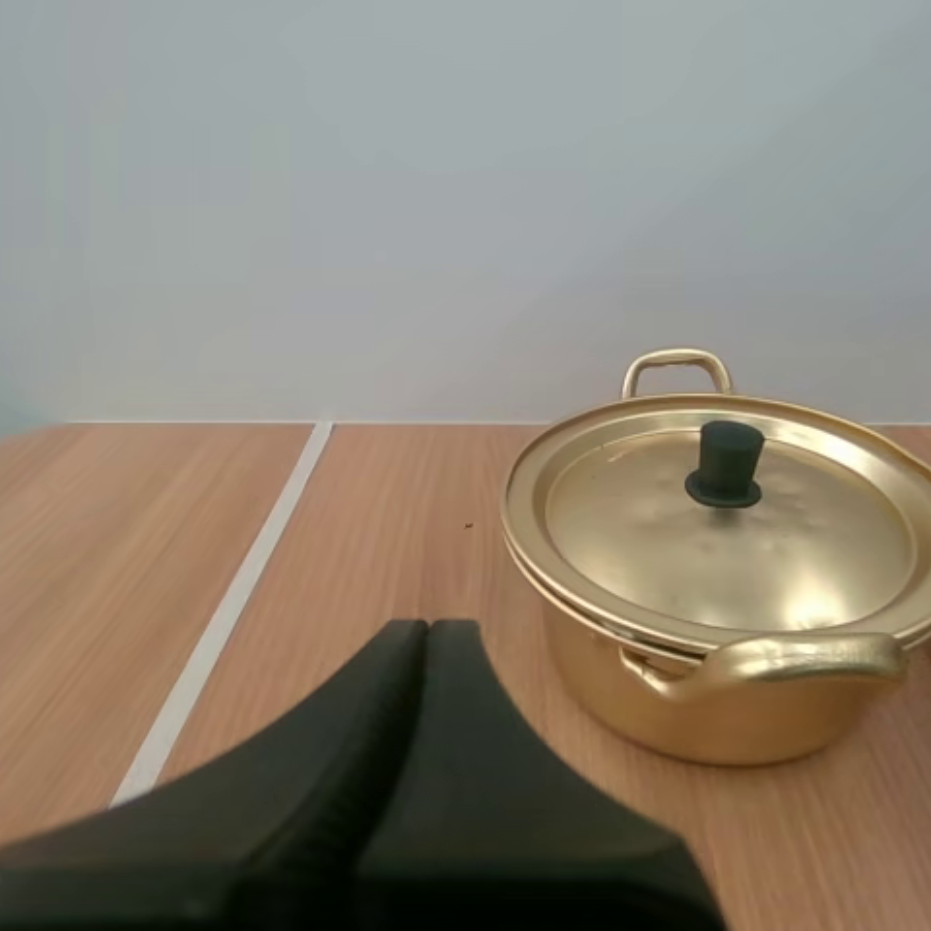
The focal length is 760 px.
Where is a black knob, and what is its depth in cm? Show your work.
Location: (726, 464)
Opposite edges: (720, 507), (729, 421)
Size in pixels = sqrt((729 - 720)^2 + (507 - 421)^2) = 86 px
Real size ≈ 3.2 cm
Distance = focal length * real size / size in pixels = 760 * 3.2 / 86 = 28.3 cm
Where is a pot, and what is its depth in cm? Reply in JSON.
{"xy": [741, 571], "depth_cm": 24.6}
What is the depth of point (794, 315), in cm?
45.6
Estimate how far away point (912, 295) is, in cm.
44.7
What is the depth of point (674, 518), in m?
0.269
